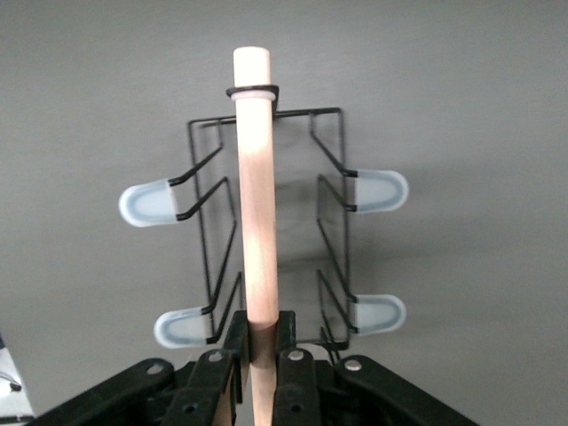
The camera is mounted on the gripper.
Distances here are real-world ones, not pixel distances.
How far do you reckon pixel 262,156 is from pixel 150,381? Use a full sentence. The direct distance between pixel 262,156 and pixel 150,381 works out to 8.5 centimetres.
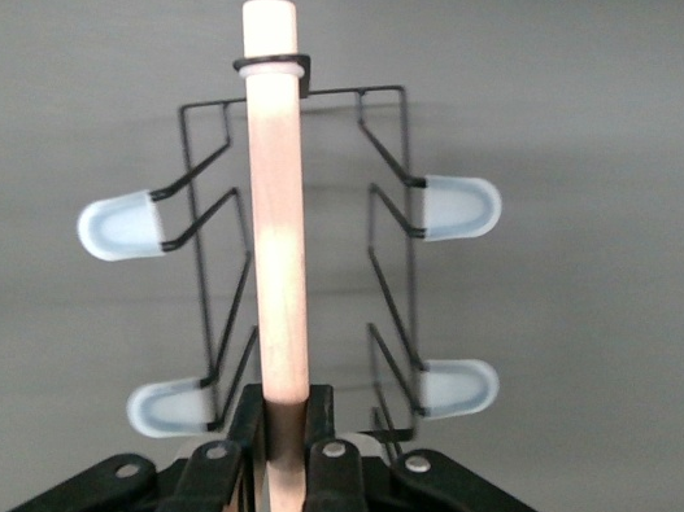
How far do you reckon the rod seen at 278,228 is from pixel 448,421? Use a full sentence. The direct distance between the rod seen at 278,228 and pixel 448,421 works out to 38.8 centimetres.
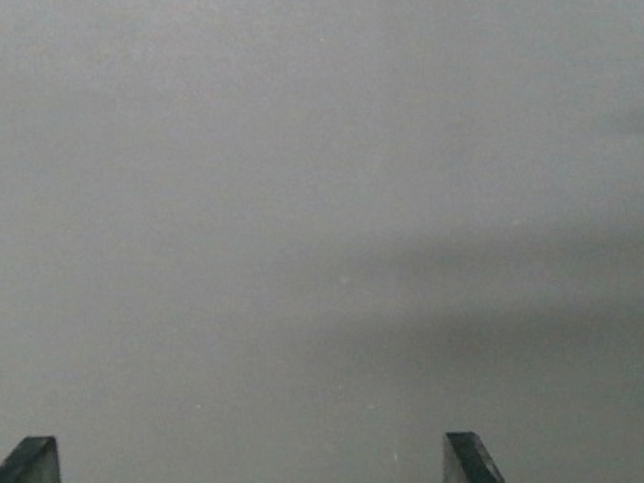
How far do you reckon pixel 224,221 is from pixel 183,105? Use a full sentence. The direct distance between pixel 224,221 and pixel 183,105 works out to 10.4 centimetres.
